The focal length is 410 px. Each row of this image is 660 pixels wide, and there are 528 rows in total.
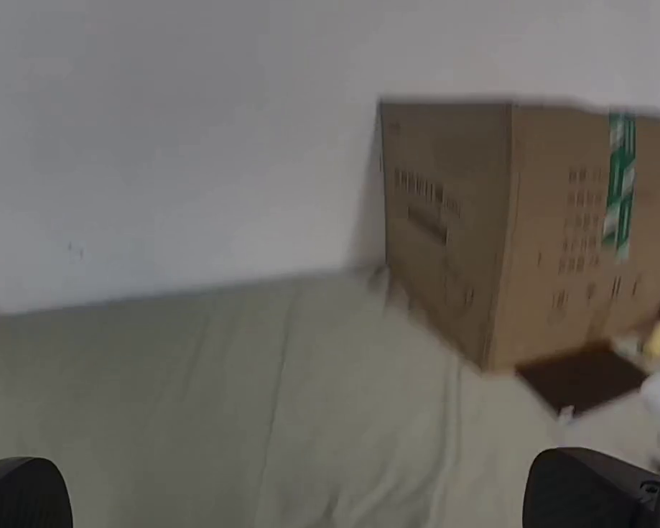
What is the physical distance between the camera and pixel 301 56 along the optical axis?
1.00 m

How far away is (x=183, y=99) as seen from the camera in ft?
3.20

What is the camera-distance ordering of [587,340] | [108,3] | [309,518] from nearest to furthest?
1. [309,518]
2. [587,340]
3. [108,3]

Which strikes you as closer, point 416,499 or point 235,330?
point 416,499

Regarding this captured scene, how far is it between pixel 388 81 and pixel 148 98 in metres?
0.66

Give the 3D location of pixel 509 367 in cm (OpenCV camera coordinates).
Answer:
(34.7, 19.6, 72.6)

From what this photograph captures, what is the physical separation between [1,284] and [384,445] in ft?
3.97

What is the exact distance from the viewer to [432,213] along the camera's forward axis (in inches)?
34.58

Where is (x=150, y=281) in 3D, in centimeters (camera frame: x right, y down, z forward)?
(-52.8, 5.3, 112.7)

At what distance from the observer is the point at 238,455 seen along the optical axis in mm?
566

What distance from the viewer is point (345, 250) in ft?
4.07

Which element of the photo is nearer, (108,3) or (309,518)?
(309,518)

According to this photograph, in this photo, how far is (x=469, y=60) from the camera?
109.9 centimetres

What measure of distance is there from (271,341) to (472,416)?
443 mm

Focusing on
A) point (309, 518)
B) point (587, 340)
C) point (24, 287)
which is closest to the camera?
point (309, 518)

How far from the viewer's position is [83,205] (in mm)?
1002

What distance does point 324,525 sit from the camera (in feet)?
1.48

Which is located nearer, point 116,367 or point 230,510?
point 230,510

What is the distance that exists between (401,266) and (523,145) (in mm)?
604

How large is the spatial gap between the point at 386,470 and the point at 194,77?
0.99 metres

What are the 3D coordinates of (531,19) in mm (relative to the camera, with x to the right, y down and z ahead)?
(669, -785, 1078)

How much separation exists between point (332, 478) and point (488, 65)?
1.19m

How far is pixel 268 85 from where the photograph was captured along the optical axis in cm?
101.4
